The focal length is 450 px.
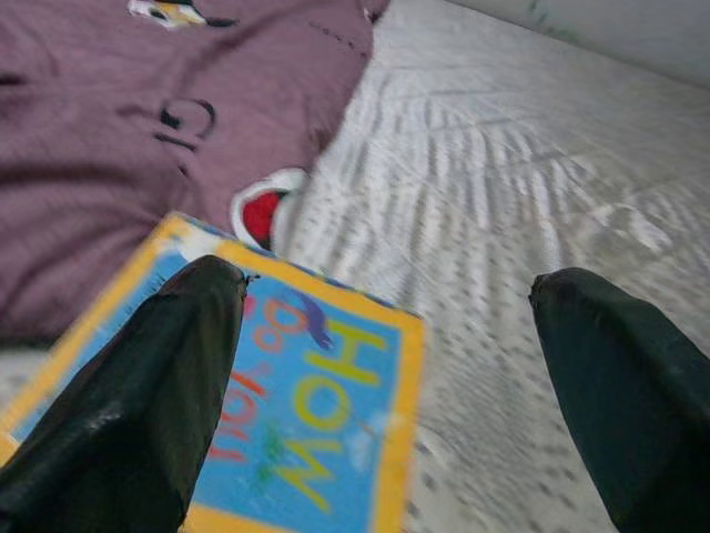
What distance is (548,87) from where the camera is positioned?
881 mm

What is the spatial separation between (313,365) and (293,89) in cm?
30.9

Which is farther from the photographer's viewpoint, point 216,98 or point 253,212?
point 216,98

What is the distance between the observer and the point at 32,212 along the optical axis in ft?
0.797

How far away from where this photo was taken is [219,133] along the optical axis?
1.240 ft

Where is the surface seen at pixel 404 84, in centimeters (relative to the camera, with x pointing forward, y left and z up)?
(68.2, -7.4, 26.8)

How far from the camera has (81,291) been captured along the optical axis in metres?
0.246

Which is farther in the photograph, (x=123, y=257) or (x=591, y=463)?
(x=123, y=257)

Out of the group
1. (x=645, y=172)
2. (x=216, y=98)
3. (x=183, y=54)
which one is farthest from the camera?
(x=645, y=172)

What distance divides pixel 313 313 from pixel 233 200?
0.352 feet

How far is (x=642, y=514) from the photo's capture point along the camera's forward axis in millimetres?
68

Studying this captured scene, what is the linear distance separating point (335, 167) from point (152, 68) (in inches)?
8.25

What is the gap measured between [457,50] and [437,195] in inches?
22.67

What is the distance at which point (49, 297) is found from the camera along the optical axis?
0.239 m

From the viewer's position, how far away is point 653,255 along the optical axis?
0.494 m

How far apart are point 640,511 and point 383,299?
0.270 metres

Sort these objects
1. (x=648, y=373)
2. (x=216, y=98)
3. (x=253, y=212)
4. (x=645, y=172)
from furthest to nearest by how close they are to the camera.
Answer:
(x=645, y=172) → (x=216, y=98) → (x=253, y=212) → (x=648, y=373)

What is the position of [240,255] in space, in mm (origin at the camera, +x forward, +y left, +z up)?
(298, 76, 4)

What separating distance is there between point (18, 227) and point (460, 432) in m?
0.271

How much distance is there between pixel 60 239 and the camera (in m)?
0.248

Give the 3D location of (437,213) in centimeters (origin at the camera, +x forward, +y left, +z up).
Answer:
(44.2, -8.1, 4.8)

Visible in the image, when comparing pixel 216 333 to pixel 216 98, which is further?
pixel 216 98

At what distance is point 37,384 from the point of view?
206mm
